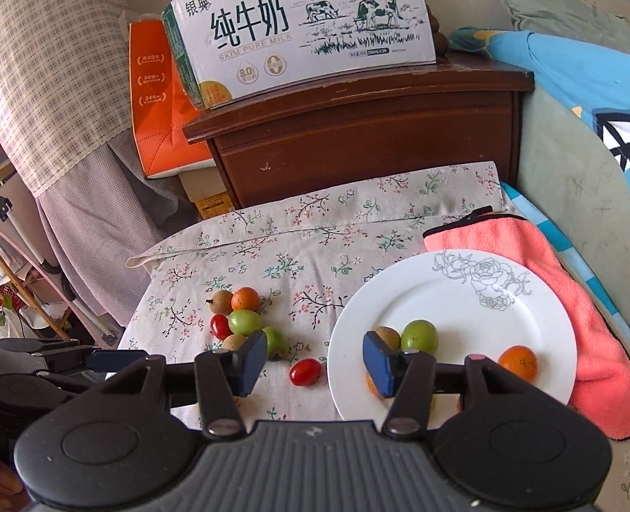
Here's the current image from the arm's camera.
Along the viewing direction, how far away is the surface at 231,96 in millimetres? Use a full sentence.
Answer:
Measured from the camera, the surface at 231,96 is 395 millimetres away.
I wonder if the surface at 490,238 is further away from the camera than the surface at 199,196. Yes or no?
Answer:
No
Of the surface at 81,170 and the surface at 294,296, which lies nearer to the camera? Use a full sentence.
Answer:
In this photo, of the surface at 81,170 and the surface at 294,296, the one closer to the camera is the surface at 294,296.
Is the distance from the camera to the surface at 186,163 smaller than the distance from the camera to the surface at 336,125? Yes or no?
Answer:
No
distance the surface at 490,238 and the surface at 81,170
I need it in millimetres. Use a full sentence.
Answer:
The 3D distance between the surface at 490,238 and the surface at 81,170 comes to 678 millimetres.
